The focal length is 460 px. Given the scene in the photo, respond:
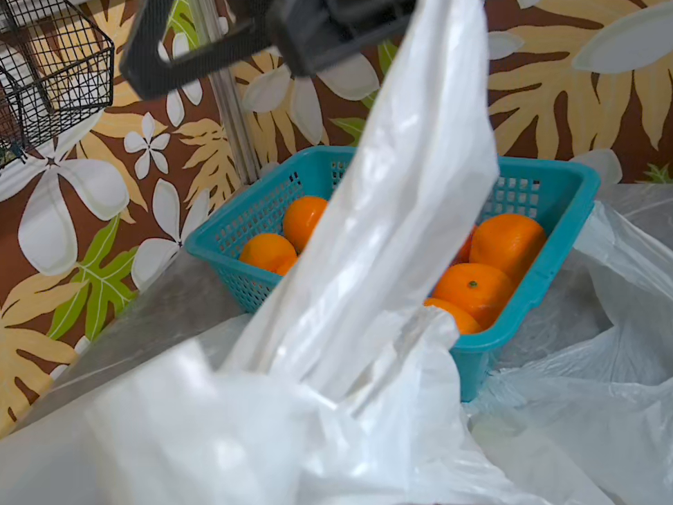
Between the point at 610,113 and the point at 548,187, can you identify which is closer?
the point at 548,187

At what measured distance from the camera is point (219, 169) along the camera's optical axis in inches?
33.74

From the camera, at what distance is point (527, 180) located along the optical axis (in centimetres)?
52.1

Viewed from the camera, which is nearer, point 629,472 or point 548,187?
point 629,472

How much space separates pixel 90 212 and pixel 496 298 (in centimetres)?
50.2

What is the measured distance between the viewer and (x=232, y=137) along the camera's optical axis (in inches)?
34.39

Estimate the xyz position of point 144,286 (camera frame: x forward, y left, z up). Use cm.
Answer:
(69.7, 30.9, -5.1)

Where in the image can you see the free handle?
[412, 169]

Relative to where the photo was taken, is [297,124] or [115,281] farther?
[297,124]

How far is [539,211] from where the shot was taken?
52.1 centimetres

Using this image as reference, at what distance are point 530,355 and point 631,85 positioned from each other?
0.376m

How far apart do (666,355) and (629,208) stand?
0.804ft

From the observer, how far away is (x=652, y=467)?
315 mm

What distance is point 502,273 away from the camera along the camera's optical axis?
466 mm

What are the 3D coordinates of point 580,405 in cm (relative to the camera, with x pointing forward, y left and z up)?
(36.4, -15.5, -9.5)

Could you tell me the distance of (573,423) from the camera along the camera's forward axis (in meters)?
0.352

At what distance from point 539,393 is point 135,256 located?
0.541 meters

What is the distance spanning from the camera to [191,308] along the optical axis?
59.8 cm
